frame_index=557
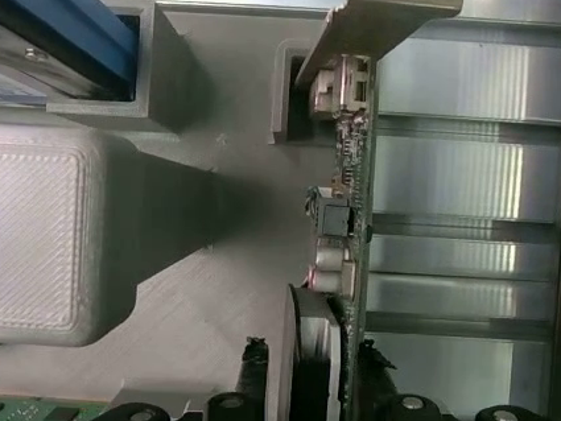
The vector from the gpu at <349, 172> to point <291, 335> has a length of 2 in.
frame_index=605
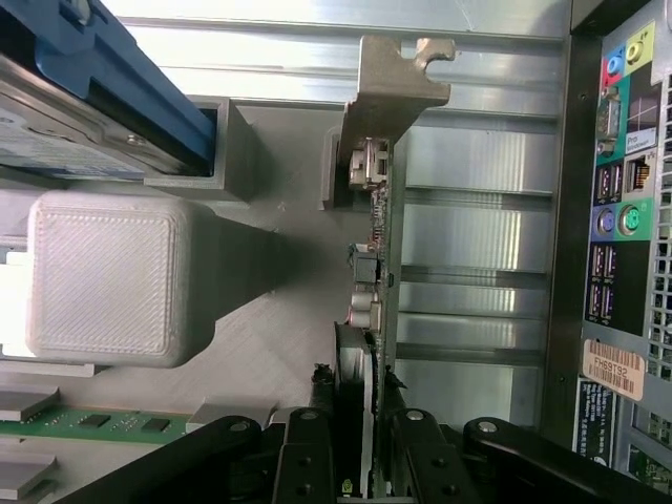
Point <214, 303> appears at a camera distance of 3 in.
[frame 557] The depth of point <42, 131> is 3 in.
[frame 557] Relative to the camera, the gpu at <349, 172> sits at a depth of 6 in.
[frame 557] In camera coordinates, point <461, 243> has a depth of 8 in.
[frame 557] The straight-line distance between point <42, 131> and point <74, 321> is 1 in.
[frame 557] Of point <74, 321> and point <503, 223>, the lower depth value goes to point <74, 321>.
